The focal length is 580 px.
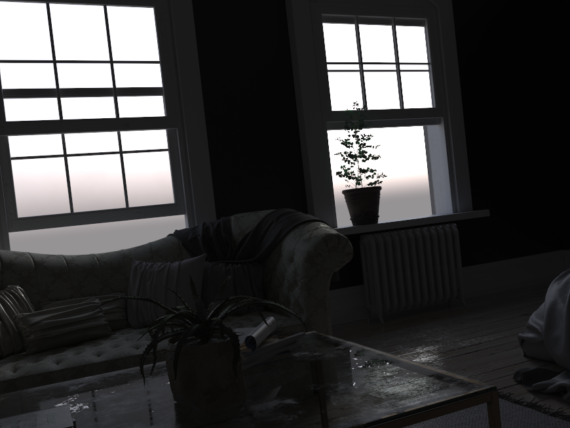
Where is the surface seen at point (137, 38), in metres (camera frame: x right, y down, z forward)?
(-1.20, -1.43, 4.79)

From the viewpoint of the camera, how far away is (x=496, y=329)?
4.60m

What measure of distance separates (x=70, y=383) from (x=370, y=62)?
446cm

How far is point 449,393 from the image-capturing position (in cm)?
155

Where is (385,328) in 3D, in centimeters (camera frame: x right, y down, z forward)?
(88, 100, 507)

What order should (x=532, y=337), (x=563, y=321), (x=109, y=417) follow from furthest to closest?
1. (x=532, y=337)
2. (x=563, y=321)
3. (x=109, y=417)

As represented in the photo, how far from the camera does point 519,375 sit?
129 inches

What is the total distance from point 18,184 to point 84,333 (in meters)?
1.56

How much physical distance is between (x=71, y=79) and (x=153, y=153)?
847 millimetres

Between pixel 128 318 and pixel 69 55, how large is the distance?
2151mm

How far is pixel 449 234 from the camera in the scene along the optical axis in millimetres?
5619

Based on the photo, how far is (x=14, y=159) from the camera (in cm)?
442

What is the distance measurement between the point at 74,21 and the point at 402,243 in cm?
338

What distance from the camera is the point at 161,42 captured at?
15.9 feet

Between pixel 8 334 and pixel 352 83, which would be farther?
pixel 352 83

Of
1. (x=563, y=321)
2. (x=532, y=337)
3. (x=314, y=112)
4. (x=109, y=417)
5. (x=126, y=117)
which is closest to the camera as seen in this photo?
(x=109, y=417)

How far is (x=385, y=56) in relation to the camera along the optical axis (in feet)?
18.9

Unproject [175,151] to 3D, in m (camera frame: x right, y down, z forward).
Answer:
(-0.92, -0.52, 4.90)

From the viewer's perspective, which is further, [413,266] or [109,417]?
[413,266]

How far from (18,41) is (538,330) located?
164 inches

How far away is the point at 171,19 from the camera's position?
4.90 metres

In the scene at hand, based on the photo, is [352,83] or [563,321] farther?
[352,83]

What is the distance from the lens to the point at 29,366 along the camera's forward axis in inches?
119
